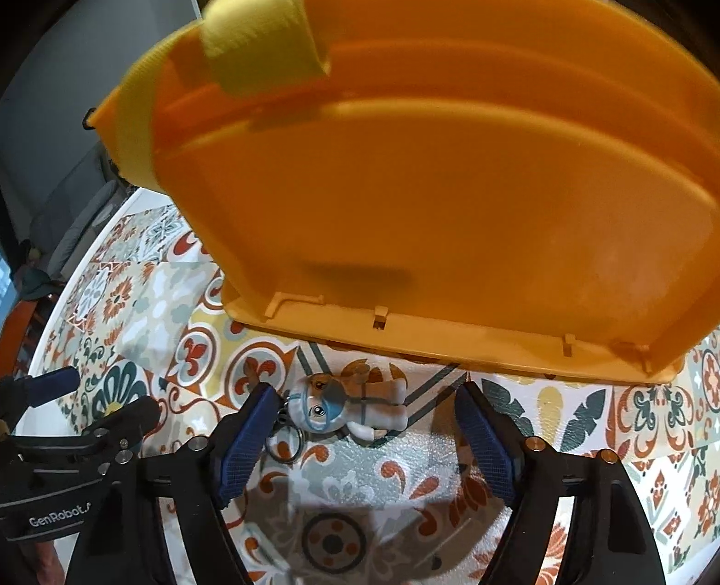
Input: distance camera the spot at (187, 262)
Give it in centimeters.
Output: I'd estimate 21.9 centimeters.
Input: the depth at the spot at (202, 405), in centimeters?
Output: It's 13.9 centimeters away.
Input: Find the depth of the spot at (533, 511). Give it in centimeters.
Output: Depth: 4.2 centimeters.
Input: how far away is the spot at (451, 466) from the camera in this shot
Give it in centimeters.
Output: It's 10.4 centimeters away.
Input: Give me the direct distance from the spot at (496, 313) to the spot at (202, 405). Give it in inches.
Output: Around 6.5 inches.
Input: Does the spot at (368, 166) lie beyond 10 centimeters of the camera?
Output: Nope
